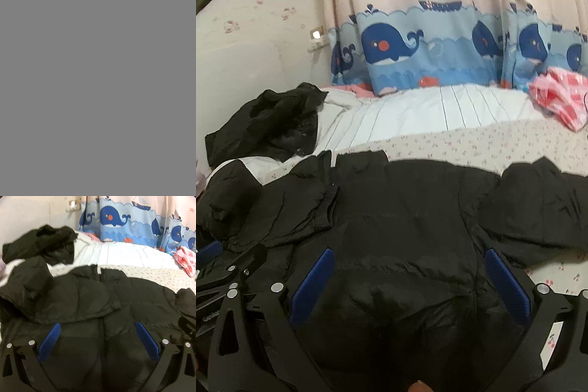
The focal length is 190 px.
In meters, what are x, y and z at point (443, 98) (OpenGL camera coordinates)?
(0.193, 0.383, -0.635)

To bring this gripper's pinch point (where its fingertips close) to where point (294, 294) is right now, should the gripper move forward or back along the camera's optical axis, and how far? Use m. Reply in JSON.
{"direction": "back", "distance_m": 0.060}

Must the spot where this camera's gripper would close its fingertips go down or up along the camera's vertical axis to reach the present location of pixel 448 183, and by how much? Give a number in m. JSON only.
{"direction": "up", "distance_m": 0.059}

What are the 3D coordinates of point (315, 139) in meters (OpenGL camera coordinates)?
(-0.284, 0.208, -0.624)

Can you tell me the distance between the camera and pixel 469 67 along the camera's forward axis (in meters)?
0.716

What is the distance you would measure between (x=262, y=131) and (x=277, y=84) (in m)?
0.732

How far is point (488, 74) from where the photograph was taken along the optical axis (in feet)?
2.387

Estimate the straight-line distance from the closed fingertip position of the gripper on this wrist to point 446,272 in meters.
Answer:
0.075

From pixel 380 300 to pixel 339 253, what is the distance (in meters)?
0.082

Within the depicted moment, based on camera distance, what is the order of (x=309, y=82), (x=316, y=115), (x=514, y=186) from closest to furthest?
(x=514, y=186), (x=316, y=115), (x=309, y=82)

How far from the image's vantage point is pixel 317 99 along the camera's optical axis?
64.3 cm

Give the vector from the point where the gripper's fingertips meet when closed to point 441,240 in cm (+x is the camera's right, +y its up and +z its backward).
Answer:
(4.5, -1.3, -8.2)

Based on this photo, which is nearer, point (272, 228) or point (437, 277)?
point (437, 277)

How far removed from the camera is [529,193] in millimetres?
209

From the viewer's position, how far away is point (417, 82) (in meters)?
0.791

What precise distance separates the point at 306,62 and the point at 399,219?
4.169 ft

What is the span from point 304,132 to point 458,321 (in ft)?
2.295

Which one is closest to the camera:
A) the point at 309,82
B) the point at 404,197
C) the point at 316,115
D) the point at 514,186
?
the point at 514,186

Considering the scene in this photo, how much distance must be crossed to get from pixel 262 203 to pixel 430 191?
1.025ft

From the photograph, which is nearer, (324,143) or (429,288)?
(429,288)

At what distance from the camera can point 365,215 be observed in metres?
0.274

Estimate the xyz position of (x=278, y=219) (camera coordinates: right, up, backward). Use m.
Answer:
(-0.185, -0.036, -0.261)

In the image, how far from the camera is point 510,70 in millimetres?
601

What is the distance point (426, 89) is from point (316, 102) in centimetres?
49.4

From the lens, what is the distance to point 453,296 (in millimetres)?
159

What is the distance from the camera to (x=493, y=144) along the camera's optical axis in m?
0.386
